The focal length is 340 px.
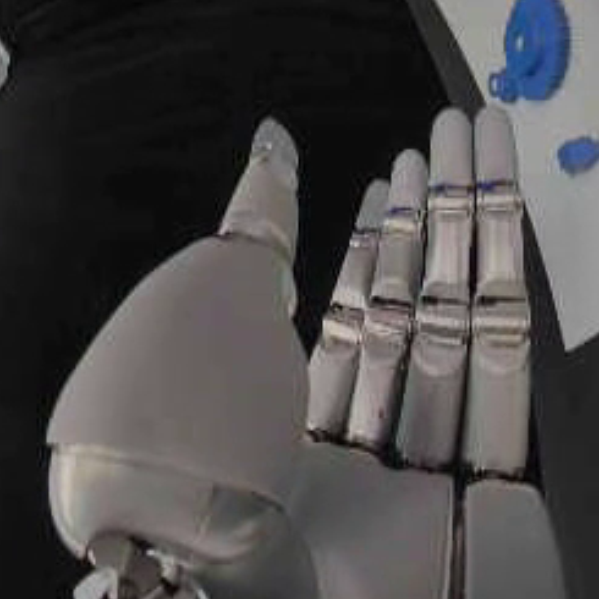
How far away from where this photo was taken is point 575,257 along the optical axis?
0.587 feet

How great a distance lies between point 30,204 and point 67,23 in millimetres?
906

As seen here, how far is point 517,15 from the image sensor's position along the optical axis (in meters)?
0.168

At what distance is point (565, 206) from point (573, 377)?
97 mm

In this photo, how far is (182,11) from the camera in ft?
3.569

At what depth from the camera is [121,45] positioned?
41.57 inches

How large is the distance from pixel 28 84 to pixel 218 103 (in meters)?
1.015

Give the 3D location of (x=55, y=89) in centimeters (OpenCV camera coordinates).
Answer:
(-99.3, -65.9, 101.2)

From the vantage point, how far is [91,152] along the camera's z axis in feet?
2.915

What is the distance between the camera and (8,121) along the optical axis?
0.979m

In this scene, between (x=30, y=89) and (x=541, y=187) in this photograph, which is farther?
(x=30, y=89)

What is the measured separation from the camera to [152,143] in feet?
2.881

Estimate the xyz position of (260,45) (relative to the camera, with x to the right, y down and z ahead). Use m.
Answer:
(-0.124, -0.670, 0.968)

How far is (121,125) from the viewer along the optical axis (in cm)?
91.2

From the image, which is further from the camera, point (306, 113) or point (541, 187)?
point (306, 113)

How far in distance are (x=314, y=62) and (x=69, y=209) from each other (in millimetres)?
817

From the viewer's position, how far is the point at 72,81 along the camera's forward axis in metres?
1.015

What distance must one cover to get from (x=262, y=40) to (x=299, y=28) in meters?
0.129

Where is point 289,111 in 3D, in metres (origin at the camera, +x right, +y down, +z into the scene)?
(-0.023, -0.410, 0.852)

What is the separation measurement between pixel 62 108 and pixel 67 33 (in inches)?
20.54
